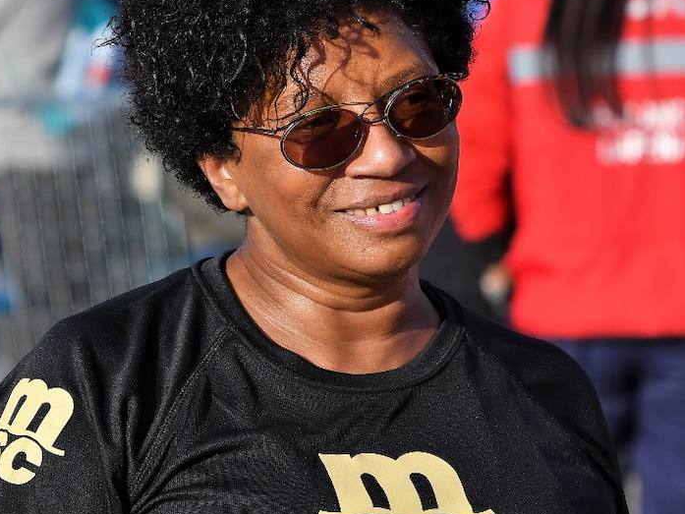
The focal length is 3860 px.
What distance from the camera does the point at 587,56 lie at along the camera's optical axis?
342 inches

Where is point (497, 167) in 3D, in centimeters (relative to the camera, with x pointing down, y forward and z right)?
(-21, 915, 37)

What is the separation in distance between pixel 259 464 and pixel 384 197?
38cm

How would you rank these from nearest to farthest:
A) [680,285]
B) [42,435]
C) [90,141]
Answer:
[42,435], [680,285], [90,141]

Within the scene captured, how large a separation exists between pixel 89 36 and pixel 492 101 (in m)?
5.29

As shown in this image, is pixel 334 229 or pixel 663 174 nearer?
pixel 334 229

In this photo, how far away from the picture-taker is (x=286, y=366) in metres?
4.49

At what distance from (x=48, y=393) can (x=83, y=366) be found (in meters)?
0.05

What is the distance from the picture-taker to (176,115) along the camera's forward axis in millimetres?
4721

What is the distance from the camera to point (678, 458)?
887 centimetres

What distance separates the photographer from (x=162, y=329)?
450 cm

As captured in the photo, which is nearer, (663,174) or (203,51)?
(203,51)

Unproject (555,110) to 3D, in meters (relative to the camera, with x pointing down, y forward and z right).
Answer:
(-0.34, 8.83, 0.49)

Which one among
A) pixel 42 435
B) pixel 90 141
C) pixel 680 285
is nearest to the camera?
pixel 42 435

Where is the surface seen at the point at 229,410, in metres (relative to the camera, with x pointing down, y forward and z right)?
(0.17, 4.38, -0.13)

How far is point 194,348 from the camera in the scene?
4485mm

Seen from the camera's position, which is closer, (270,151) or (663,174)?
(270,151)

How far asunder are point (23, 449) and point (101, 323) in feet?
0.99

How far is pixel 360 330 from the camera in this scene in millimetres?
4652

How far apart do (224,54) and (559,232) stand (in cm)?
449

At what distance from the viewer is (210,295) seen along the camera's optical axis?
463 cm

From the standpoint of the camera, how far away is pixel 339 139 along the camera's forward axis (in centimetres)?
444

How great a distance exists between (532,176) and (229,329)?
451cm
